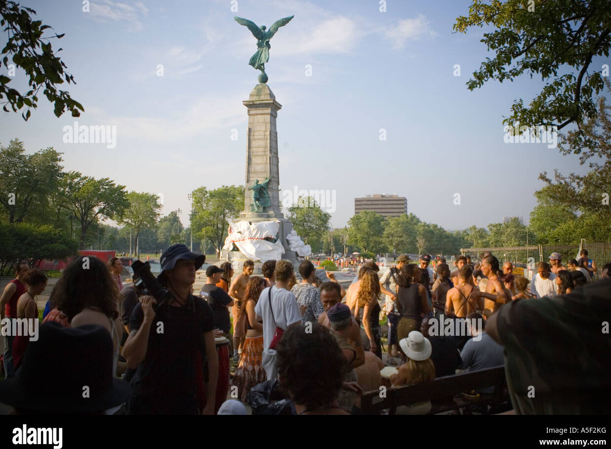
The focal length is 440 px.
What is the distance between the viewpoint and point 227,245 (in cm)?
2157

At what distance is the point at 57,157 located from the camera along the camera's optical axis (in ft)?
140

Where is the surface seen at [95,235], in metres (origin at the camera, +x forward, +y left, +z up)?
(55.95, 26.29, -1.33)

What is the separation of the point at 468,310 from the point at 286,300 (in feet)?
11.3

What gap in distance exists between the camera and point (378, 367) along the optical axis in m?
4.82

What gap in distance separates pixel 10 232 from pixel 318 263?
23.2 metres

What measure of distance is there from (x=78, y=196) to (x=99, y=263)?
49.0 m

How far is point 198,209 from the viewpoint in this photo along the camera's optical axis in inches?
2606

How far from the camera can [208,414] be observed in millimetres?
3423

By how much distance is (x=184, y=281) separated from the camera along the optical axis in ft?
11.2

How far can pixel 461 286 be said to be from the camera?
7.40 metres

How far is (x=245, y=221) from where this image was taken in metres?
21.3

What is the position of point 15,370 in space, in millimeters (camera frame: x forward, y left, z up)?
(5350, 3464, -1747)

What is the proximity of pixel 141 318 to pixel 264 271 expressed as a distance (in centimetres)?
332

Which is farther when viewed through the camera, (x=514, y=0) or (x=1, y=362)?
(x=514, y=0)

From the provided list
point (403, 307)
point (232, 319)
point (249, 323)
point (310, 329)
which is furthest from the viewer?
point (232, 319)

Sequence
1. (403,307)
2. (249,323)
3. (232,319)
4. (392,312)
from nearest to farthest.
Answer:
(249,323) → (403,307) → (392,312) → (232,319)

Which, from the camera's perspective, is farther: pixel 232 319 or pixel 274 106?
pixel 274 106

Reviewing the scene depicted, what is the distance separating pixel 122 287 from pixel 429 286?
19.8 feet

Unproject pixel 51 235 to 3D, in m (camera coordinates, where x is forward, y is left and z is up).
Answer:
(32.60, 18.52, -0.81)

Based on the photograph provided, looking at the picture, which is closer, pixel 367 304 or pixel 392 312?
pixel 367 304

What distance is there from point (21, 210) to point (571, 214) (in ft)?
169

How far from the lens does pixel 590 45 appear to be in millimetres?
8571
